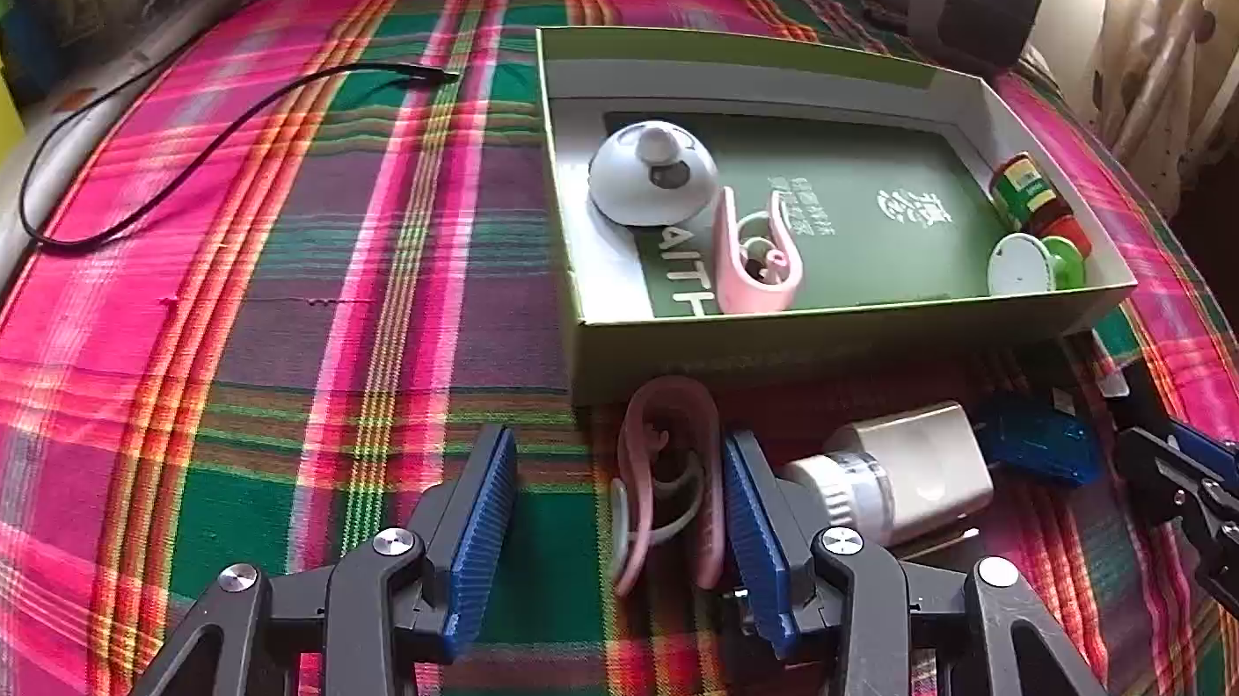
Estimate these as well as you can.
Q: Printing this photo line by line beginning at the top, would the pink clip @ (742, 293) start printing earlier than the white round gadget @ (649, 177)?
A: no
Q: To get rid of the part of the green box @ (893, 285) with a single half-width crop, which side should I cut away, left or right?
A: right
